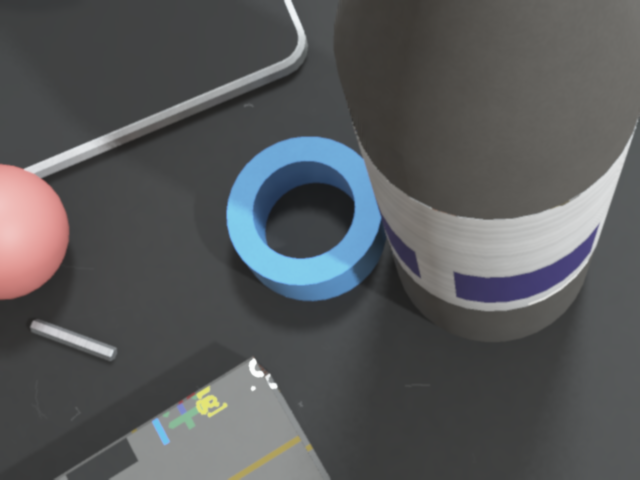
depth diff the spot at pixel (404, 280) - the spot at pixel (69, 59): -0.055 m
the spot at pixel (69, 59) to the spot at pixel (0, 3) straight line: 0.037 m
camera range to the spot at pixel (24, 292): 0.319 m
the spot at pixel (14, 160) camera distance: 0.346 m
